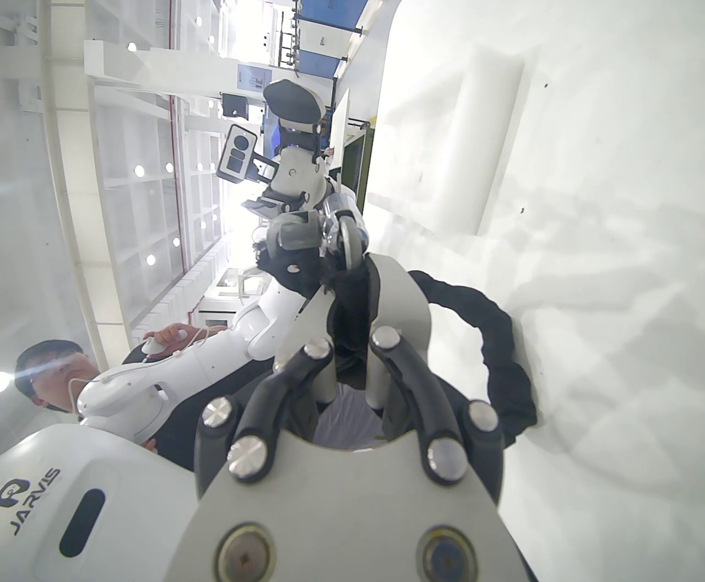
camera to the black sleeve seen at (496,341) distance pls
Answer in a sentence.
I'd estimate 0.209 m.

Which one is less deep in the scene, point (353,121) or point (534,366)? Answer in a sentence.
The nearer one is point (534,366).

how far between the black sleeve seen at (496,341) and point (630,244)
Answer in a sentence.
It's about 0.107 m.

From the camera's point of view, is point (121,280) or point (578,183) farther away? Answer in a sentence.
Point (121,280), it's more distant.

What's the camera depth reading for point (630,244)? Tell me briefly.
0.140 m from the camera.

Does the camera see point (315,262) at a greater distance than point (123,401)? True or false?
False.

